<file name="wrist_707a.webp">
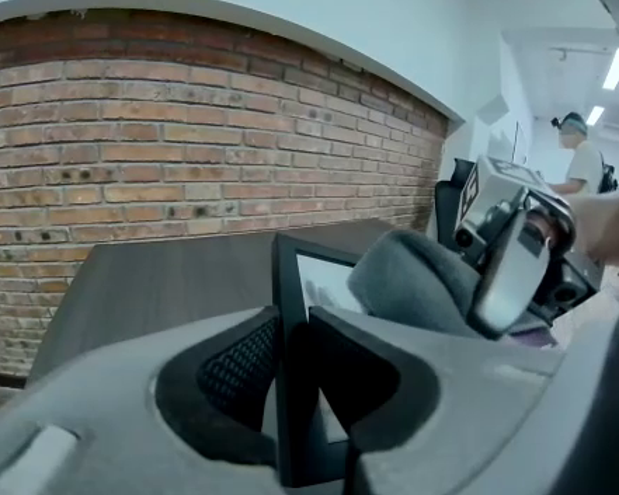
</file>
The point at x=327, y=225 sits 0.930 meters from the camera.
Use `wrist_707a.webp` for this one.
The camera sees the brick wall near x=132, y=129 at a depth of 0.416 meters.
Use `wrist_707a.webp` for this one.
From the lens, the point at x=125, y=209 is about 0.497 meters away.
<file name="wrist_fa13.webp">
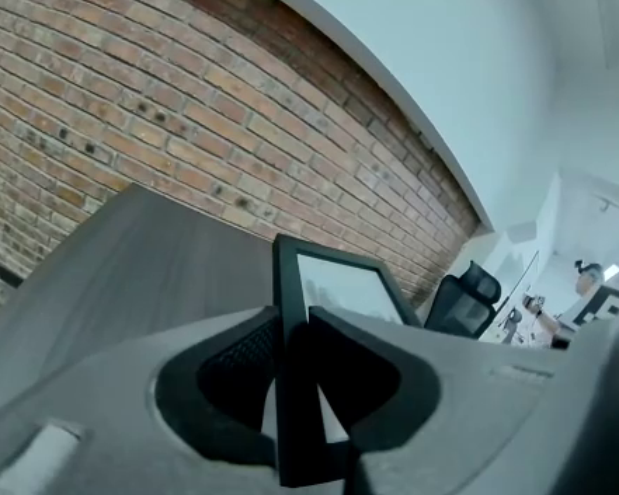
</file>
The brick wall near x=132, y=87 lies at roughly 0.366 meters from the camera.
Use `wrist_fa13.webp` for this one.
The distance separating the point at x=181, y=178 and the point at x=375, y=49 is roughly 0.692 meters.
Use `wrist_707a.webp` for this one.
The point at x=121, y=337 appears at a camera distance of 0.284 meters.
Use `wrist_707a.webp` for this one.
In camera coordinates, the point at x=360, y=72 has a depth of 0.703 meters.
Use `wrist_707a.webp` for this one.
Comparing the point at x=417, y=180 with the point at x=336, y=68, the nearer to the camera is the point at x=336, y=68.
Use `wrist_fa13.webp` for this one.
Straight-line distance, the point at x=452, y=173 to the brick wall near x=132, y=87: 1.323 meters.
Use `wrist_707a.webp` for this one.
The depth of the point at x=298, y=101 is 0.634 meters.
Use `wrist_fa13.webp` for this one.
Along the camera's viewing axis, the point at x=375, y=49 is 0.421 meters out.
